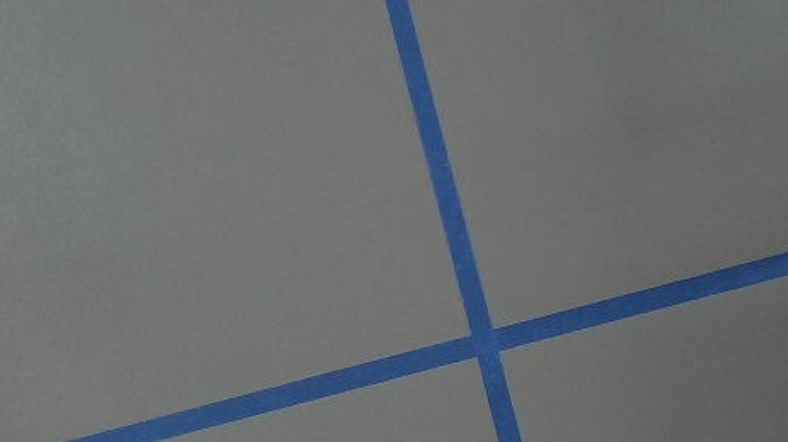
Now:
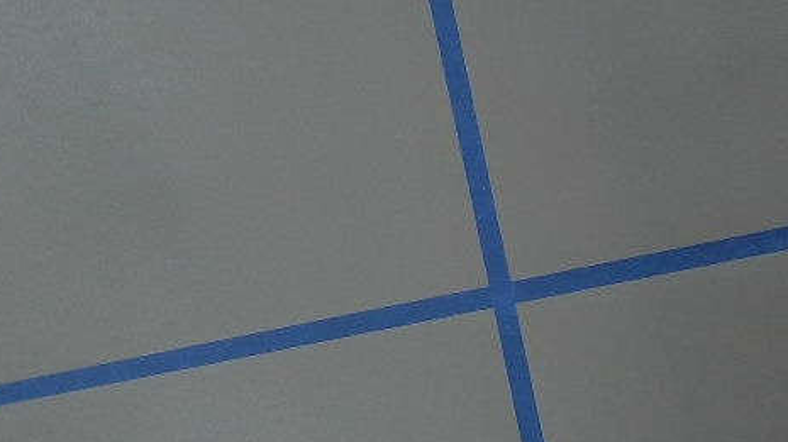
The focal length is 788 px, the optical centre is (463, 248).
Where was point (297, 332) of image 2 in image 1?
[272, 395]
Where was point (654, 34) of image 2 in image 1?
[618, 82]
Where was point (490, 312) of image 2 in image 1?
[474, 362]
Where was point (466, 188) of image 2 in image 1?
[443, 238]
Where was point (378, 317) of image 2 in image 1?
[358, 374]
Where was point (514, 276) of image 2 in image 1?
[496, 324]
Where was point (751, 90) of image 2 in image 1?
[712, 132]
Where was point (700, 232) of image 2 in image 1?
[676, 270]
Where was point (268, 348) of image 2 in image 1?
[241, 414]
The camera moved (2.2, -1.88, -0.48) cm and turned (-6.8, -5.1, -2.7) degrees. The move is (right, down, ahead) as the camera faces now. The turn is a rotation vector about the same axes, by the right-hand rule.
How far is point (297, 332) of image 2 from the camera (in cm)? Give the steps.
Same point in image 1: (272, 395)
Lens distortion: small
Without the rotation = (272, 395) rotated by (6.8, 5.1, 2.7) degrees = (343, 291)
Shift in x = 343 − 297 = 46 px
Pixels from centre = 343 − 463 = -120 px
Depth = (focal length × move right − pixels from centre × move ahead) ÷ shift = (788 × 2.2 − (-120) × (-0.48)) ÷ 46 = (1733.6 − 57.6) ÷ 46 = 1676 ÷ 46 = 36.4 cm
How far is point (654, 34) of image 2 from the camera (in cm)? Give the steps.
Same point in image 1: (618, 82)
Lens distortion: small
Without the rotation = (618, 82) rotated by (6.8, 5.1, 2.7) degrees = (709, -14)
Shift in x = 709 − 654 = 55 px
Pixels from centre = 709 − 463 = 246 px
Depth = (focal length × move right − pixels from centre × move ahead) ÷ shift = (788 × 2.2 − 246 × (-0.48)) ÷ 55 = (1733.6 − (-118.08)) ÷ 55 = 1851.68 ÷ 55 = 33.7 cm
